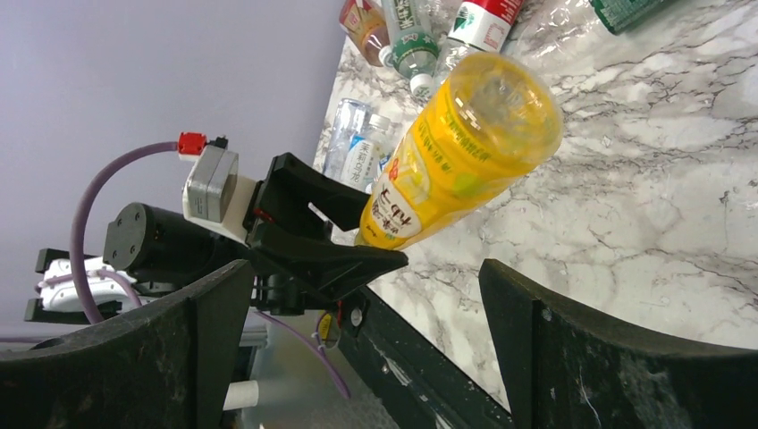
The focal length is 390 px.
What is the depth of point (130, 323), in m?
0.086
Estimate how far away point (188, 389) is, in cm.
9.8
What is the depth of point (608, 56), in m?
0.351
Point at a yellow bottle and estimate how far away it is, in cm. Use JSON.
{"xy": [485, 133], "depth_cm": 18.6}
